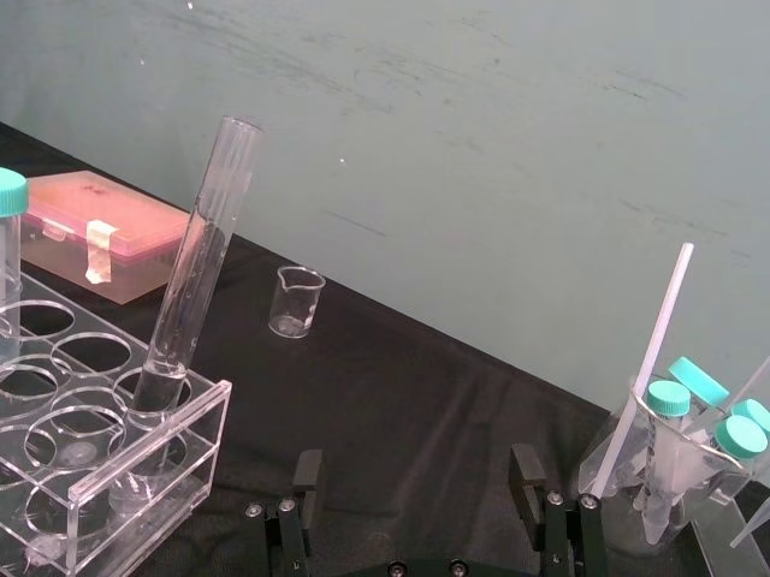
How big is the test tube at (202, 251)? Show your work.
Physical span: about 12.8 cm
Endpoints: (149, 411), (245, 122)
Span in the image = sqrt((245 - 149)^2 + (411 - 122)^2) = 305 px
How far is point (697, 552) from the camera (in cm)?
32.6
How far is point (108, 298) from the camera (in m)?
0.357
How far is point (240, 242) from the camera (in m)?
0.516
